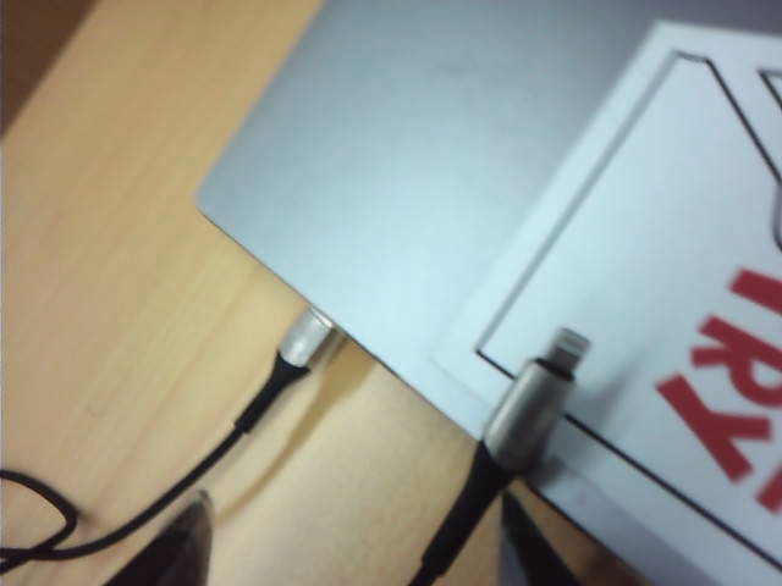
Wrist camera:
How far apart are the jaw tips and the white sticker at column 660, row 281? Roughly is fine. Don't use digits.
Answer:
seven centimetres
